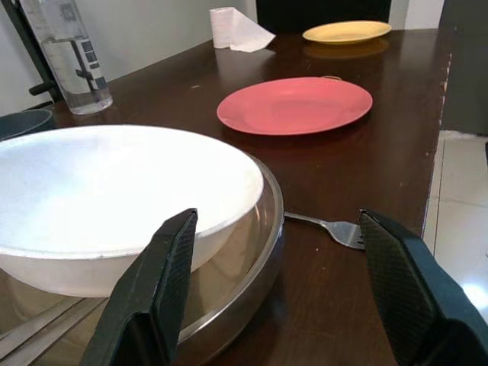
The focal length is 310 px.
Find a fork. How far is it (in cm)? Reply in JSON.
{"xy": [346, 232], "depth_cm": 22.0}
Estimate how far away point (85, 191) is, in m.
0.202
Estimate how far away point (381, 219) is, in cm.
9.7
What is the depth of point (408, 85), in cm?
45.3
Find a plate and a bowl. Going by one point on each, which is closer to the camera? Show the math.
Plate: at (295, 106), depth ≈ 43.8 cm
Bowl: at (88, 192), depth ≈ 20.2 cm
Compare the depths: 20.2 < 43.8
Answer: bowl
